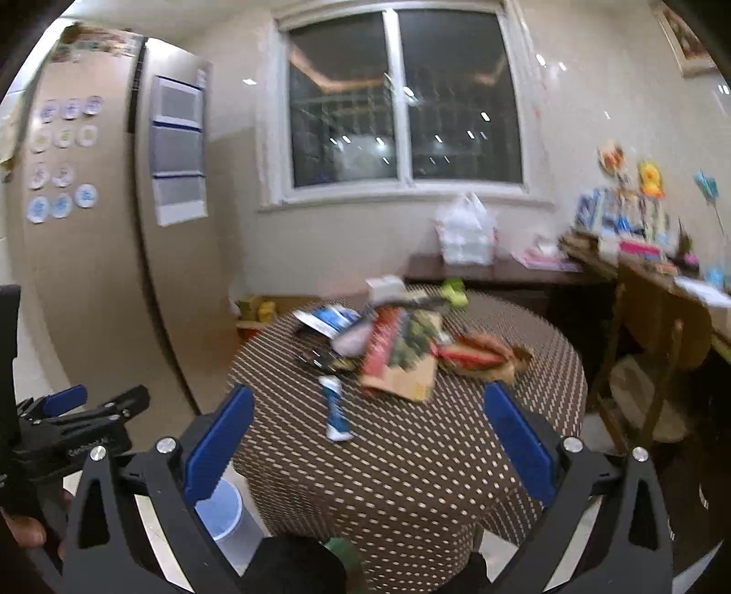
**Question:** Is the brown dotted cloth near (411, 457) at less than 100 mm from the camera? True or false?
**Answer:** false

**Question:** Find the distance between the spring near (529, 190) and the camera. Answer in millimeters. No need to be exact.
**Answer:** not visible

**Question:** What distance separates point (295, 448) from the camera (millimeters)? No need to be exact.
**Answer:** around 252 mm

